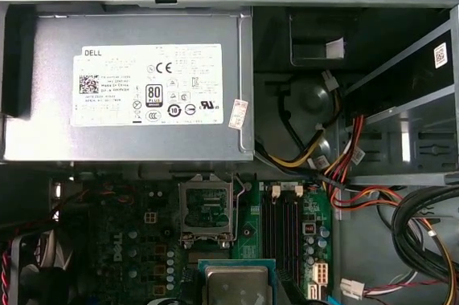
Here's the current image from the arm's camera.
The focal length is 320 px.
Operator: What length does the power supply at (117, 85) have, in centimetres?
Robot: 11.5 cm
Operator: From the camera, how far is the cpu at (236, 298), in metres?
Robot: 0.152 m
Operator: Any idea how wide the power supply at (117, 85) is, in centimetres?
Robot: 7.8 cm
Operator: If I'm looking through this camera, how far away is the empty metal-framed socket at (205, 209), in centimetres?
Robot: 29.8 cm
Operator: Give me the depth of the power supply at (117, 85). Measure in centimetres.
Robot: 16.5 cm
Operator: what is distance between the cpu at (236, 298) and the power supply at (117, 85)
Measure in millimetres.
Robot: 123 mm
